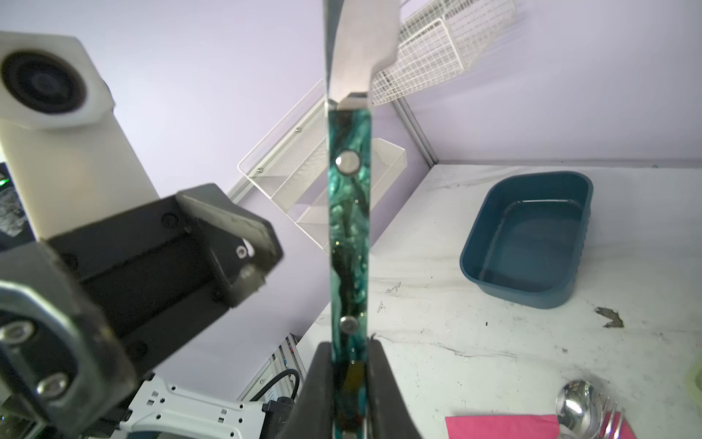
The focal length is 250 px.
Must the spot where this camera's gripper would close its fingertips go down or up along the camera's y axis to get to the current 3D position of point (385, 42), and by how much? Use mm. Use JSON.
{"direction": "up", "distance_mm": 87}

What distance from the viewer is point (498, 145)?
65.8 cm

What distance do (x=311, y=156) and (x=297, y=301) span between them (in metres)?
0.435

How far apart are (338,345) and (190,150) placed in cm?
62.9

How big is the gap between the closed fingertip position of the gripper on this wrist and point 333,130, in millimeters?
77

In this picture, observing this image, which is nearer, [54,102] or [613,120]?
[54,102]

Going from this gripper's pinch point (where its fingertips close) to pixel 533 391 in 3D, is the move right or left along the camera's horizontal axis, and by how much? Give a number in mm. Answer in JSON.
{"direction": "right", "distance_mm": 260}

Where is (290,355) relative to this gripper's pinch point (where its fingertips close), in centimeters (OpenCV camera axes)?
(-16.0, 33.2, 61.0)

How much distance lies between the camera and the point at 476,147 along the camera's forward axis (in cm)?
71.8

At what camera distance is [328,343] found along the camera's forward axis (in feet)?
0.295

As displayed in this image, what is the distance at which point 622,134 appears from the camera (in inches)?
17.73

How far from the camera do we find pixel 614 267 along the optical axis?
14.57 inches

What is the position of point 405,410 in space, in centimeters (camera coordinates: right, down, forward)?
(1.5, 4.8, 6.3)

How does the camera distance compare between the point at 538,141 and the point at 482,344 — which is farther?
the point at 538,141

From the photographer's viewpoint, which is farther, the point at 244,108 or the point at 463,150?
the point at 463,150

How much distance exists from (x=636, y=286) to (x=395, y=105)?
2.176 feet

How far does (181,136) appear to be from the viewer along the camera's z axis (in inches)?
21.88

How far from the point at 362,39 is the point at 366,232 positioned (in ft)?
0.144

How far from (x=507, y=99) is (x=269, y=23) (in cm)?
58.3

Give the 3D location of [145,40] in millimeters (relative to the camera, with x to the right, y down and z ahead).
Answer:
(-413, -330, 505)

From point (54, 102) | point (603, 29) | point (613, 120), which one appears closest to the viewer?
point (54, 102)

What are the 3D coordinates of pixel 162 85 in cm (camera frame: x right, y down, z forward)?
(-39.5, -25.3, 52.8)

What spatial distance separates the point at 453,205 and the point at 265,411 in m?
0.600

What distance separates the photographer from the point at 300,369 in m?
0.642

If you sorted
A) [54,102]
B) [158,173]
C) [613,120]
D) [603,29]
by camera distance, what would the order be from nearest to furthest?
1. [54,102]
2. [603,29]
3. [613,120]
4. [158,173]

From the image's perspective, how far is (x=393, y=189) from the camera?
0.830 metres

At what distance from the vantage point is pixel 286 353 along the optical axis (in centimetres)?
71.6
